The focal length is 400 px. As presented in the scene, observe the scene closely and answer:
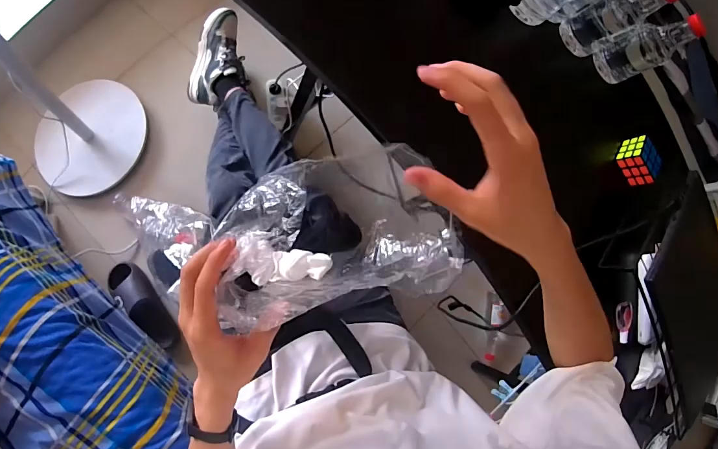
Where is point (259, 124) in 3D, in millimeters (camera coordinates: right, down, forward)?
(-214, -227, 853)

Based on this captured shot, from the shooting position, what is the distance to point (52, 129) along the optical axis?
0.86 meters

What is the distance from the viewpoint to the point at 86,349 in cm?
50.0

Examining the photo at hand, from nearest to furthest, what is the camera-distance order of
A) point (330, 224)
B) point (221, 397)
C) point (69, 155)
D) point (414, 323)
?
point (221, 397) < point (330, 224) < point (69, 155) < point (414, 323)

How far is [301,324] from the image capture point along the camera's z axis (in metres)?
0.56

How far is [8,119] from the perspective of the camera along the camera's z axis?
82.9 centimetres

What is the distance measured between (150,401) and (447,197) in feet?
1.89

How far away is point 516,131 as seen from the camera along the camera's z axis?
10.09 inches

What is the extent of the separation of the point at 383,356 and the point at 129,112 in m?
0.92

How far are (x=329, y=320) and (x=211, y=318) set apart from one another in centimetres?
28.1

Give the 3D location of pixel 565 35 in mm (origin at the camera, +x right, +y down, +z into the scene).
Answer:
(348, -320, 542)

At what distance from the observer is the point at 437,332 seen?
1257 millimetres

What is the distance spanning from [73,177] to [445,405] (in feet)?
3.45

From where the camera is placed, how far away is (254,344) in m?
0.33

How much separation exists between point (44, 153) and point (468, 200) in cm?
113.1

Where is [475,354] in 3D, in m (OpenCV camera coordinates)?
(0.396, 0.411, 1.232)

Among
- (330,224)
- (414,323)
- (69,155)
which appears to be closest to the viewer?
(330,224)

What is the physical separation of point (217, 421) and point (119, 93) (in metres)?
0.98

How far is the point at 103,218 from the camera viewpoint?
3.135 feet

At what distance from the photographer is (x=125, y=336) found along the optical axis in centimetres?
67.6

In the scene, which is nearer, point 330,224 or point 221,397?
point 221,397

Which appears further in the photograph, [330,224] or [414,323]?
[414,323]
